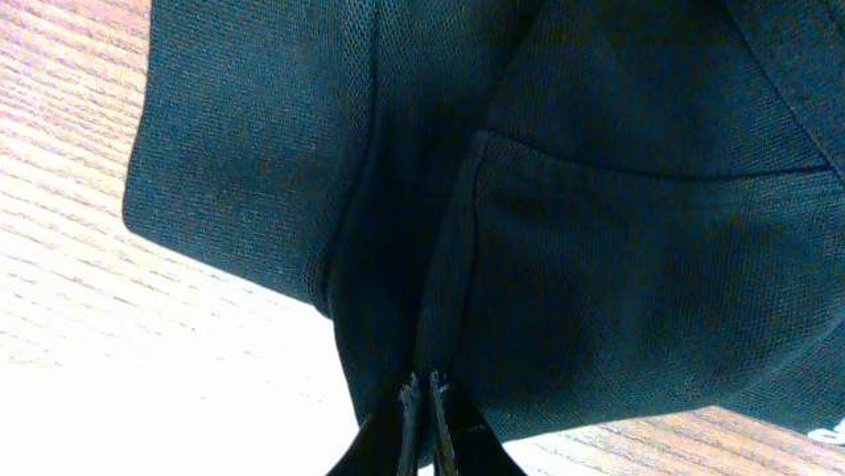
the compactly black T-shirt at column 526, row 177 side-to-side offset from the jaws (inches; positive means left) = -1.1
tool tip to the compactly black T-shirt along axis (inches) = 1.5
Camera frame vertical offset sign from the tool axis for the compactly black T-shirt = up
